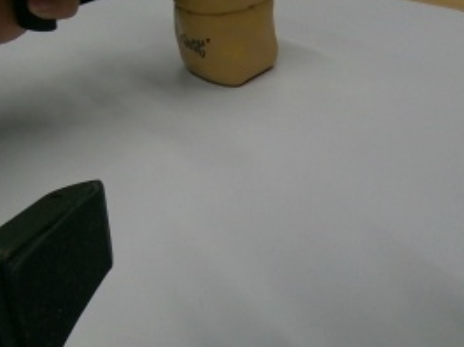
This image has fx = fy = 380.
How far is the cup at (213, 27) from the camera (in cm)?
29.5
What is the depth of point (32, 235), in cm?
6.4
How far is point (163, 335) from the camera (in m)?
0.157
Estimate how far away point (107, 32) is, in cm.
41.5
